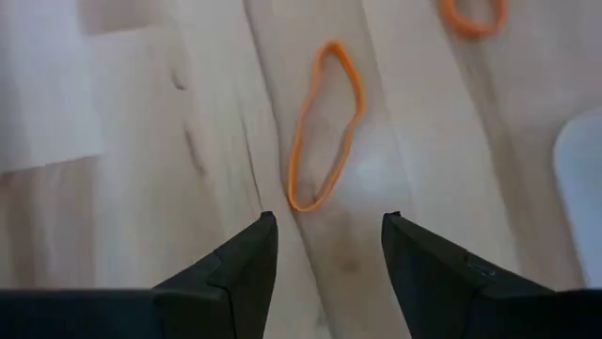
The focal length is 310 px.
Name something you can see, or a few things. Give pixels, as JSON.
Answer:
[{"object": "orange rubber band", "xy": [324, 127]}]

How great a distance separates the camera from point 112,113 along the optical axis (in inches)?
5.32

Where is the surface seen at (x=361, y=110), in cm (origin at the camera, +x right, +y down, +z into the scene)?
(2.7, -2.9, 14.2)

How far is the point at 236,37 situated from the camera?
0.464 feet

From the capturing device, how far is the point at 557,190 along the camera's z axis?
0.146m

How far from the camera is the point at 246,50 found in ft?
0.463

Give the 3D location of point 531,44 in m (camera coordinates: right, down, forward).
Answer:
(0.114, -0.064, 0.151)

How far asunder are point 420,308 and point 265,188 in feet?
0.263

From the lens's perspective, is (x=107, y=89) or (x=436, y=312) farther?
(x=107, y=89)

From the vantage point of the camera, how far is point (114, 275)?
0.130m

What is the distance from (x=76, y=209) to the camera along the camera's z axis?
0.429 ft

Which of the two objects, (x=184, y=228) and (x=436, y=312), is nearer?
(x=436, y=312)

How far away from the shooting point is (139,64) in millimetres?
138

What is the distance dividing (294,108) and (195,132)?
0.046 m

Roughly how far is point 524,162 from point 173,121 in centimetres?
16.6

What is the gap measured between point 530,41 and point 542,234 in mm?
95

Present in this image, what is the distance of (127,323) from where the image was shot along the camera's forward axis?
3.6cm
